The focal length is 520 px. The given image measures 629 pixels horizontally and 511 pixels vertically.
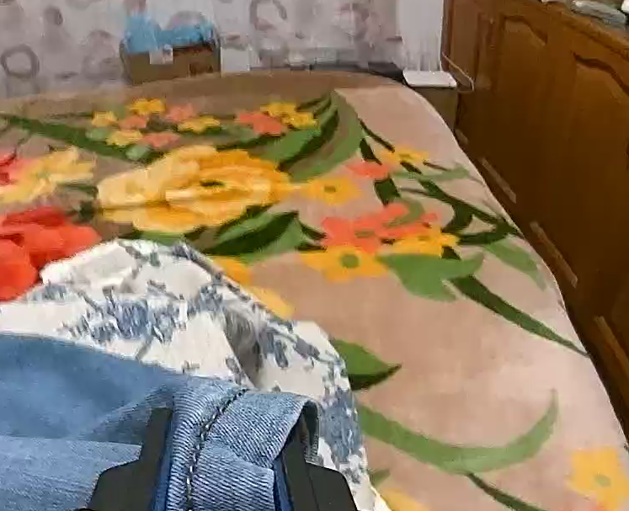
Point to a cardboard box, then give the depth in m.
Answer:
(173, 58), 1.530 m

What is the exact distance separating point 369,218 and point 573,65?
2.652 ft

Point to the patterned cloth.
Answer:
(143, 311)

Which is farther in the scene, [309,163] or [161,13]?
[161,13]

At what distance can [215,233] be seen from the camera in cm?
72.2

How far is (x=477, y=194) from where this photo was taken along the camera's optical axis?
827 mm

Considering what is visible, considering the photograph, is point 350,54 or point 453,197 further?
point 350,54

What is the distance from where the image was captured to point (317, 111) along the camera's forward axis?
3.537ft

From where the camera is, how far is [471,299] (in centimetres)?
62.2

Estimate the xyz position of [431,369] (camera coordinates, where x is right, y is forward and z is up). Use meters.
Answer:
(0.123, 0.532, -0.115)

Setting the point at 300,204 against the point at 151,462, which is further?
the point at 300,204

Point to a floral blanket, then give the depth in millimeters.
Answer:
[463,378], 526 millimeters

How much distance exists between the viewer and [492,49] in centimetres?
151.4

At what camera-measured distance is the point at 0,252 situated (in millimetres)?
671

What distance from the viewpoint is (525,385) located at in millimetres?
525

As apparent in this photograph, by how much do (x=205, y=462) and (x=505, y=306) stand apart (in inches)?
22.78

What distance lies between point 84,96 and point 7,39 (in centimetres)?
75.5

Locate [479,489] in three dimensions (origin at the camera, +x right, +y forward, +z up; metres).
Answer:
(0.153, 0.422, -0.200)

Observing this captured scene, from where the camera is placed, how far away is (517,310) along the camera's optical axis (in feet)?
2.004

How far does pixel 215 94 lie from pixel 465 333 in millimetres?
825
